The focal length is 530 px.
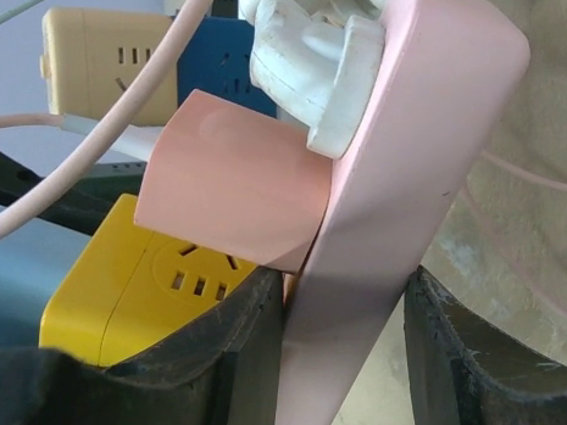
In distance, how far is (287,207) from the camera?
0.402ft

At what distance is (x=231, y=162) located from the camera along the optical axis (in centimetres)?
12.4

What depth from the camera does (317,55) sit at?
0.382ft

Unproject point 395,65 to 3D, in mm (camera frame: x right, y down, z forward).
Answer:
(22, -29, 101)

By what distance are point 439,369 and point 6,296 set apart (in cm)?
12.8

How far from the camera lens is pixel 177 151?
12.4 cm

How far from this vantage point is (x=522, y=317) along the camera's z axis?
0.613 feet

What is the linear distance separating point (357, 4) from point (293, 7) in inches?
1.29

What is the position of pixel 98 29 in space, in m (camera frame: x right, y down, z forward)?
(-0.087, -0.087, 0.259)

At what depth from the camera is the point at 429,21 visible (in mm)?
96

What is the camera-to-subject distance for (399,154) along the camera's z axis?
10.9cm

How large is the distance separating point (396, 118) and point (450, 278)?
138 mm

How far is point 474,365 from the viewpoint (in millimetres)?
74

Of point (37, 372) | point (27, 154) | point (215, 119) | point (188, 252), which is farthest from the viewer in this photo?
point (27, 154)

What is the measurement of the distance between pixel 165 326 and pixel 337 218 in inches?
2.20

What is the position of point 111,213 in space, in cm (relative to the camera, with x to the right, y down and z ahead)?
(-5.2, 0.0, 17.0)

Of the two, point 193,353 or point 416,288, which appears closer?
point 193,353

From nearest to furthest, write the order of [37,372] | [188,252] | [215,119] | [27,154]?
[37,372] → [215,119] → [188,252] → [27,154]

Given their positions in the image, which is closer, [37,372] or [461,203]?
[37,372]

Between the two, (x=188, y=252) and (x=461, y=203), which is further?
(x=461, y=203)

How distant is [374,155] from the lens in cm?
11.0

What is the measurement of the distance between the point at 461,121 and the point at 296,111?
37mm

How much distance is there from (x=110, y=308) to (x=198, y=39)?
0.184m
